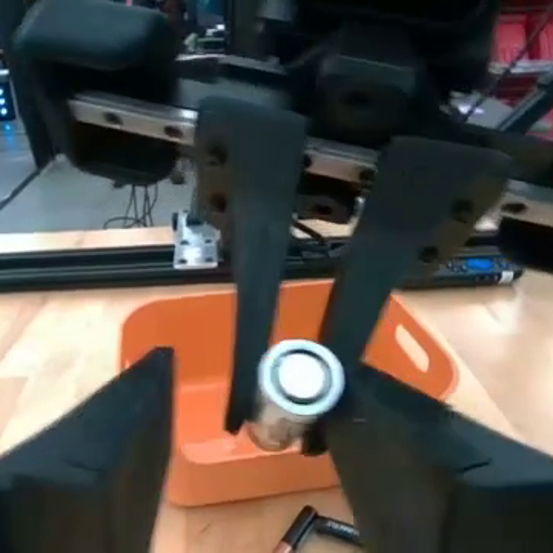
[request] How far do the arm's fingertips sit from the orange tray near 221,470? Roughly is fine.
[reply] 20 centimeters
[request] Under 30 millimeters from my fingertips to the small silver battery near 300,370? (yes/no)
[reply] yes
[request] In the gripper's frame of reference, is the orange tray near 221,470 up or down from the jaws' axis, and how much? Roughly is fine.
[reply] down: 15 centimeters
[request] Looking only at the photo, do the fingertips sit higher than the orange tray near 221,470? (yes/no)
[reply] yes
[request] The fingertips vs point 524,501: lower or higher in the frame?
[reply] higher
